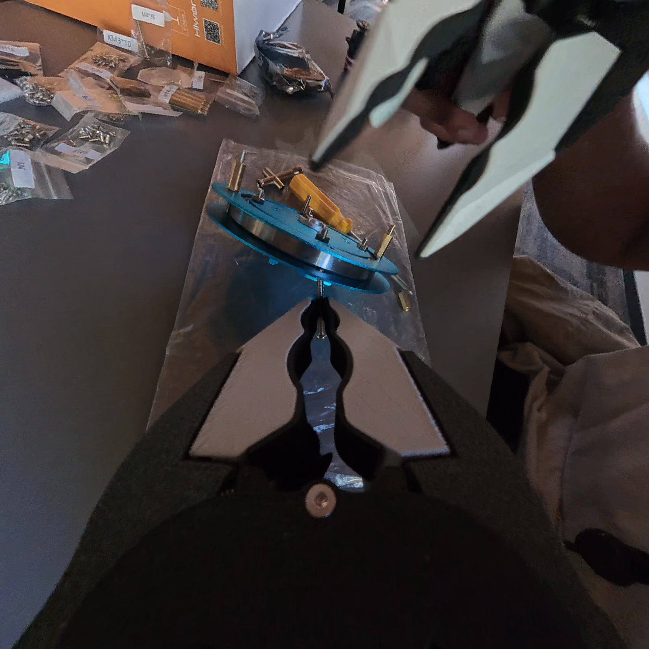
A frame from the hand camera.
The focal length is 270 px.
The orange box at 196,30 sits 28 centimeters from the camera.
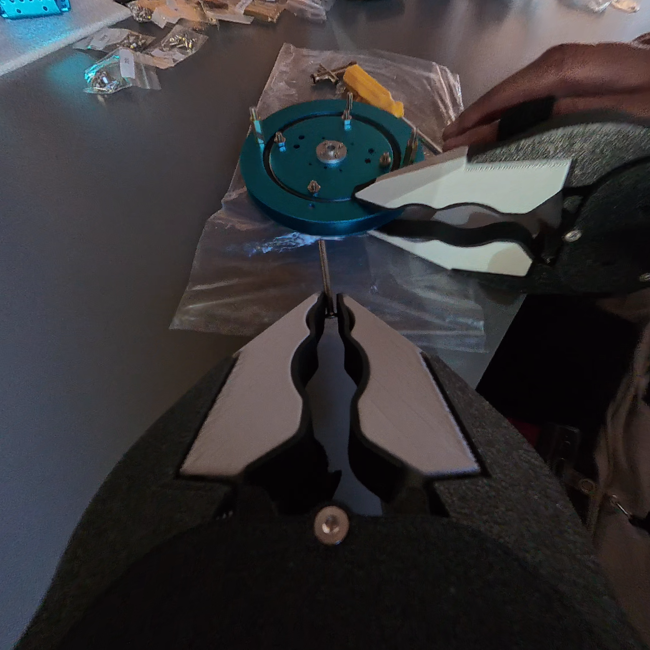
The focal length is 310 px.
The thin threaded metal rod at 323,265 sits 17 centimeters from the camera.
